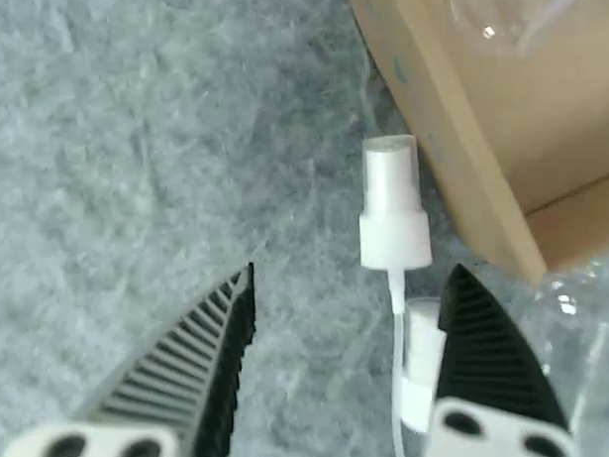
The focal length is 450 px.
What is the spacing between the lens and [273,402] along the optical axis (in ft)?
0.541

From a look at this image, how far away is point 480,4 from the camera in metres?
0.146

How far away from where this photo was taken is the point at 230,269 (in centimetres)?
15.9

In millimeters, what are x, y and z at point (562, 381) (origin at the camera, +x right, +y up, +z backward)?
(90, -53, -156)

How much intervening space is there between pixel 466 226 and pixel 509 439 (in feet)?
0.252

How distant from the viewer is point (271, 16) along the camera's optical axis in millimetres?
149

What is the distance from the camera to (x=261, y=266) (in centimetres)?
15.9

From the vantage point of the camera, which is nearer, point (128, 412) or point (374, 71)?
point (128, 412)

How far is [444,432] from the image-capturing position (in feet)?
0.242

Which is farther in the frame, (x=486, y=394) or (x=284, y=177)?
(x=284, y=177)

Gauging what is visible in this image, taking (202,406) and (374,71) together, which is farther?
(374,71)

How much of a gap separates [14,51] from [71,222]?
0.203 ft

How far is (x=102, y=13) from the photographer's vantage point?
0.151 metres

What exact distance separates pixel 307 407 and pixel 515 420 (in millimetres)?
101

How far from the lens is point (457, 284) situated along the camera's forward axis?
4.82 inches

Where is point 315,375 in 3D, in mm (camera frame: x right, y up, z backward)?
(4, -53, -162)

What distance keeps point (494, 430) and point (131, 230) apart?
13.1cm

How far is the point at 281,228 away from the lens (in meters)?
0.156

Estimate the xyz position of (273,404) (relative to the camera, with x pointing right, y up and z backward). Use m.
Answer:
(-0.011, -0.065, -0.165)

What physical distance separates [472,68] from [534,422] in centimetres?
11.4

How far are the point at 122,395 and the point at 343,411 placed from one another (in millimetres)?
99
